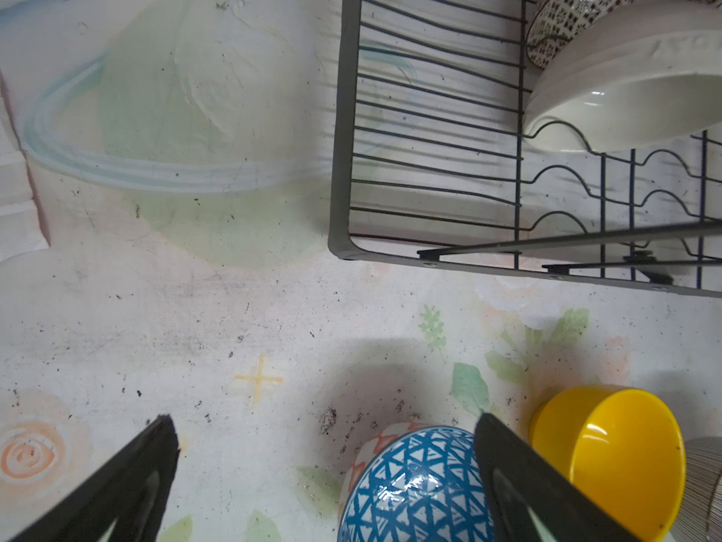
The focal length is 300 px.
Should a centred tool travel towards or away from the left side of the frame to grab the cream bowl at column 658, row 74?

away from

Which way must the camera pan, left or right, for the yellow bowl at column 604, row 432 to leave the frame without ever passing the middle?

left

